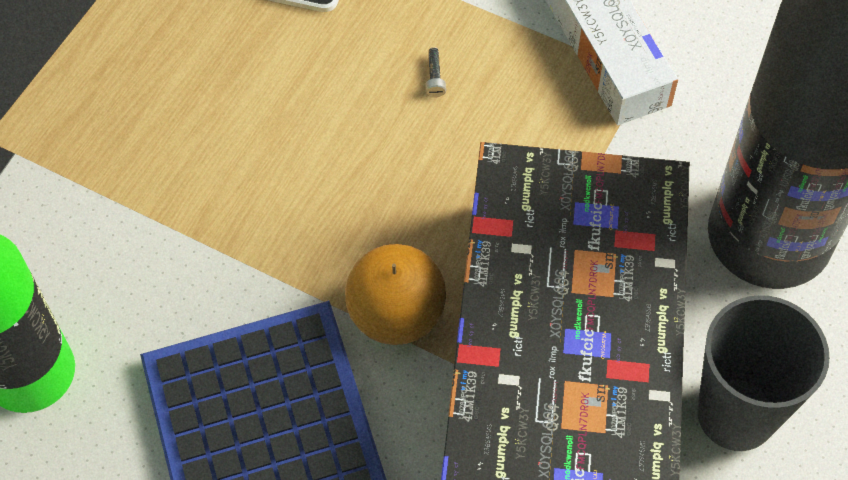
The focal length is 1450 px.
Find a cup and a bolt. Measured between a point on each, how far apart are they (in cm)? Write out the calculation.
Cup: pixel (759, 368), depth: about 93.4 cm
Bolt: pixel (435, 80), depth: about 105.6 cm
Difference in the image plane: about 28.8 cm
Depth difference = 105.6 - 93.4 = 12.2 cm
Distance = sqrt(difference in the image plane^2 + depth difference^2) = sqrt(28.8^2 + 12.2^2) = 31.3 cm
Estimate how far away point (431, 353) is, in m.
0.97
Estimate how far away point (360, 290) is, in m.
0.93
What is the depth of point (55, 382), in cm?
93.6
